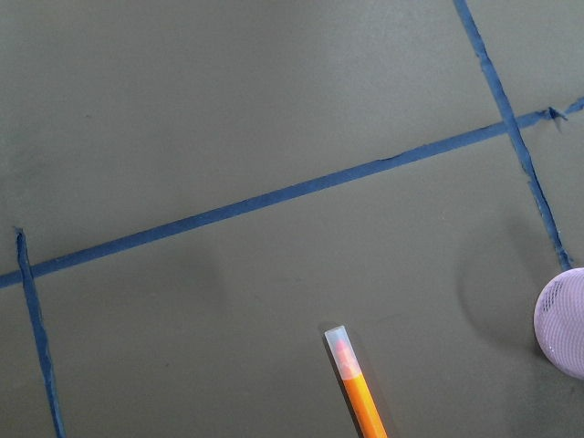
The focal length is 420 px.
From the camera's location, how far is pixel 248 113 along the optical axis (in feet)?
1.139

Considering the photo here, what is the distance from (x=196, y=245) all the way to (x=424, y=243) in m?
0.178

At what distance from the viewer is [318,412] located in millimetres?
316

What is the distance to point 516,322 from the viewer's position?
0.321 metres

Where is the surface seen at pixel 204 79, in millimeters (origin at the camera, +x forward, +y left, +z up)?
(352, 73, 117)

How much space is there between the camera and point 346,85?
0.348 metres

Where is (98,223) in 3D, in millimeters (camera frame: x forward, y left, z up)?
(339, 155, -1)

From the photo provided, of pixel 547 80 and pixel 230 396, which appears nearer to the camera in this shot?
pixel 230 396

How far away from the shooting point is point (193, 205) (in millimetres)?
339

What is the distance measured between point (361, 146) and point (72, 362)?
0.923 feet

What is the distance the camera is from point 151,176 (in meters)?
0.342

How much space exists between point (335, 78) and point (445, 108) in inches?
3.64

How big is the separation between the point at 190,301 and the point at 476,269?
8.75 inches

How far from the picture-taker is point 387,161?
0.339 meters

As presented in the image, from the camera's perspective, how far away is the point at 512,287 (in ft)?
1.062

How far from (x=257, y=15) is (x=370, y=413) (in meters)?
0.330

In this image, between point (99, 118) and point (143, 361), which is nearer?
point (143, 361)

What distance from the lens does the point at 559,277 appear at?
0.318 m

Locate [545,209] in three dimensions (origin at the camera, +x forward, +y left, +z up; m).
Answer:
(0.330, -0.197, 0.009)

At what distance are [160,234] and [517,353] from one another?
288 mm
